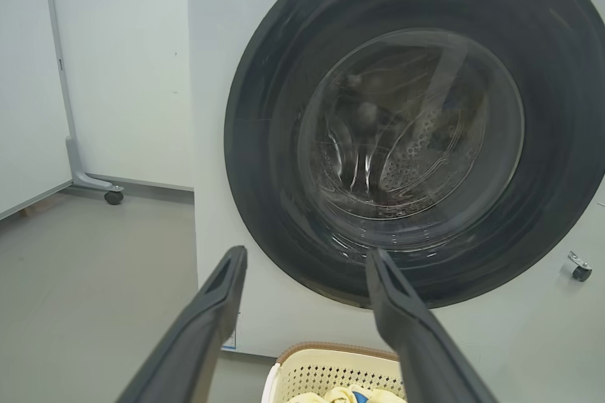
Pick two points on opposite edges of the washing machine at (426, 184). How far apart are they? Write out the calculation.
Actual size ≈ 52.3 cm
Edges: (195, 184), (602, 184)
Size in pixels = 602 - 195 = 407 px
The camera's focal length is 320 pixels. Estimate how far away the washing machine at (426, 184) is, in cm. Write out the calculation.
Depth = focal length × actual size / size in pixels = 320 × 52.3 / 407 = 41.1 cm
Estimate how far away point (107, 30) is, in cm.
93.1
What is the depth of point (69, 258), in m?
0.835
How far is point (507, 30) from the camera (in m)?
0.329
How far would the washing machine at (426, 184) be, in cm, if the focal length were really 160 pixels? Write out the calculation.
Depth = focal length × actual size / size in pixels = 160 × 52.3 / 407 = 20.6 cm
